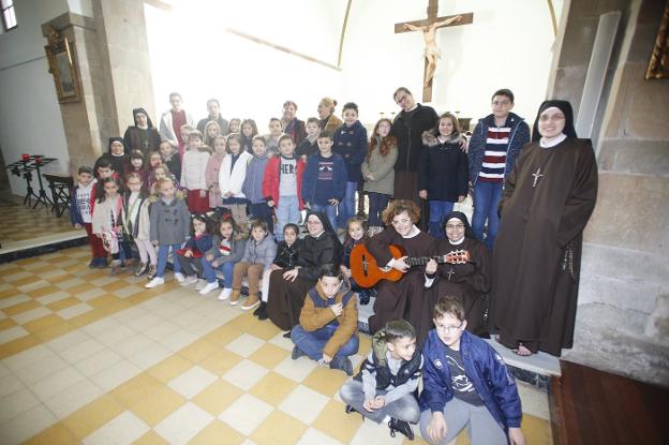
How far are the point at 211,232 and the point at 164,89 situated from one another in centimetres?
410

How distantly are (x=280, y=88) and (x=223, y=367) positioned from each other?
8.31 metres

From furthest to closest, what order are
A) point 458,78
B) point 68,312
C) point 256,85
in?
point 458,78, point 256,85, point 68,312

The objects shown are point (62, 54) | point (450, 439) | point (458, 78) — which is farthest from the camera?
point (458, 78)

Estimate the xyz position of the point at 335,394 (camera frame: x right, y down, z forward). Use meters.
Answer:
(0.00, 1.50, 2.73)

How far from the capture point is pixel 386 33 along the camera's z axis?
11.5 m

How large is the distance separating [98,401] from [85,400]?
0.12 m

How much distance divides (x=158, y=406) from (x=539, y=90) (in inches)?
462

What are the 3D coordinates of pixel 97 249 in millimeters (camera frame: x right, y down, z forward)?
(-4026, 454, 5301)

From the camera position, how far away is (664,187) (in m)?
2.42

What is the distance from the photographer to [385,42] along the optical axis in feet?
38.0

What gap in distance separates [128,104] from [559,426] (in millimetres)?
8229

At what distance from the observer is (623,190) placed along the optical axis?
8.35 feet

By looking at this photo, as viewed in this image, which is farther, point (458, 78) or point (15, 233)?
point (458, 78)

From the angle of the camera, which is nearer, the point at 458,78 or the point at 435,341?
the point at 435,341

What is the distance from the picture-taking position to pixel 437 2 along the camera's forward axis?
33.8 feet

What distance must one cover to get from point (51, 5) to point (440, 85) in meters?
10.5

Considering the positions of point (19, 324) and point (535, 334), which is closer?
point (535, 334)

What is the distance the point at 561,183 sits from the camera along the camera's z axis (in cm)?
249

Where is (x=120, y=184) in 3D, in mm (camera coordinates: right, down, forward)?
(-3493, -613, 5105)

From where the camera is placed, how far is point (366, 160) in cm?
448

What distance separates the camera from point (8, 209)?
347 inches

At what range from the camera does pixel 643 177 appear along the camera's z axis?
2.47 meters
